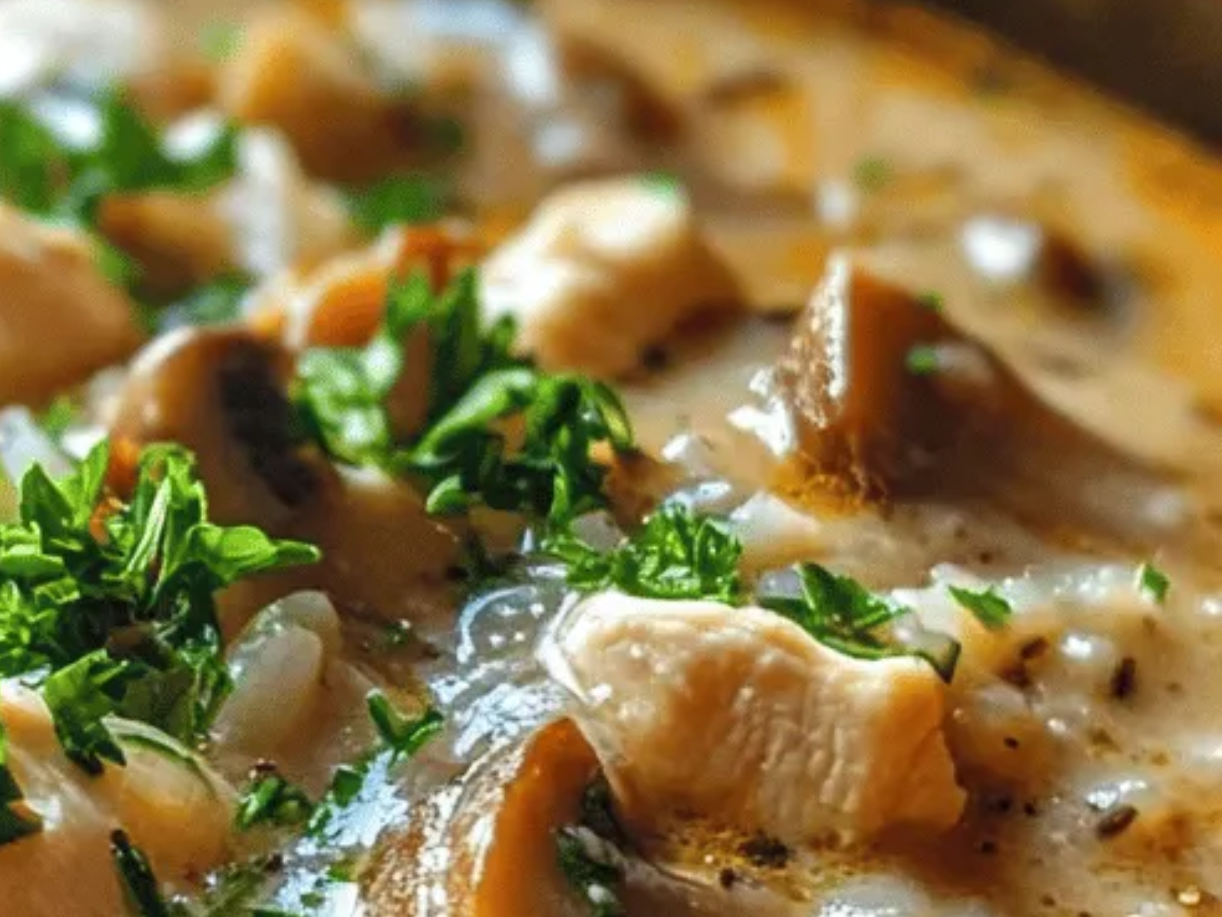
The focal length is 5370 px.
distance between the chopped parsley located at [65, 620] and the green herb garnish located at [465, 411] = 1.4 inches.
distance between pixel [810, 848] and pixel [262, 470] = 1.7 inches.
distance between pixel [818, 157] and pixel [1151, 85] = 1.0 inches.
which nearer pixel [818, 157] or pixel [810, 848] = Pixel [810, 848].
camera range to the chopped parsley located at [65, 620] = 12.3 inches.
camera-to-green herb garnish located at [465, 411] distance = 13.1 inches.
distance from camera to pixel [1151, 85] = 15.7 inches.
